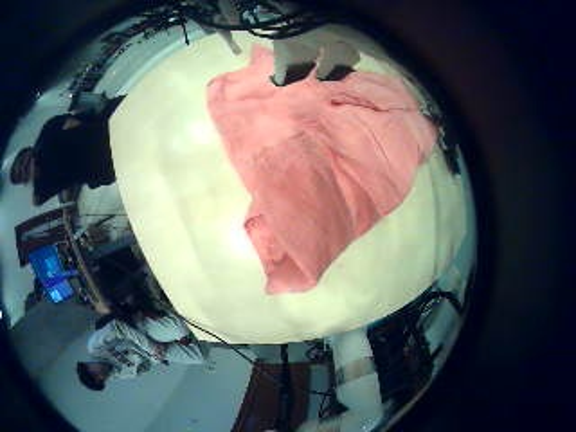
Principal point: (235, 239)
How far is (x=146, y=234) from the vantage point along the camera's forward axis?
275mm

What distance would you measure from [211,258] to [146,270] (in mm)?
1839

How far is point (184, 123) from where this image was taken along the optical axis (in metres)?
0.171

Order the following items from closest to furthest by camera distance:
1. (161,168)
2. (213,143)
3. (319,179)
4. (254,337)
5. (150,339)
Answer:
1. (319,179)
2. (213,143)
3. (161,168)
4. (254,337)
5. (150,339)

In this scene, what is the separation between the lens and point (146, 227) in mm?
268

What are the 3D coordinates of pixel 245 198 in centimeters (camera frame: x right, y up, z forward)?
(1.5, 5.8, 18.7)

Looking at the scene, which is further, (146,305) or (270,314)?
(146,305)

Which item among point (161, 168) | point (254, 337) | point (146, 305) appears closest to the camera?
point (161, 168)

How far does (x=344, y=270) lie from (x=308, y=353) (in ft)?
1.865

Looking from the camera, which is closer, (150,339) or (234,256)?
(234,256)

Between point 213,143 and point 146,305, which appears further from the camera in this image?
point 146,305

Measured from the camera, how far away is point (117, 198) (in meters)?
1.350

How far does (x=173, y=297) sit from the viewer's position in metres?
0.321

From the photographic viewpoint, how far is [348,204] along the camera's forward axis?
0.109m

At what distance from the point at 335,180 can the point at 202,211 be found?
18.6 cm

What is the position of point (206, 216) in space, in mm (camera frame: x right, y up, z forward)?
(-48, 37, 215)

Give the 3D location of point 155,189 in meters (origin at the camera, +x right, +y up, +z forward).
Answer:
(-0.154, 0.097, 0.229)

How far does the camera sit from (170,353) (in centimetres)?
80.6

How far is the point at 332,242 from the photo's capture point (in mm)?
90

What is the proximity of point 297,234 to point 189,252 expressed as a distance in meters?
0.208

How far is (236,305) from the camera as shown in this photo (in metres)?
0.259

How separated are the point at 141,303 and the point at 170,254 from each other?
2.108 m

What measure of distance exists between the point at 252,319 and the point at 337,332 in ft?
0.646
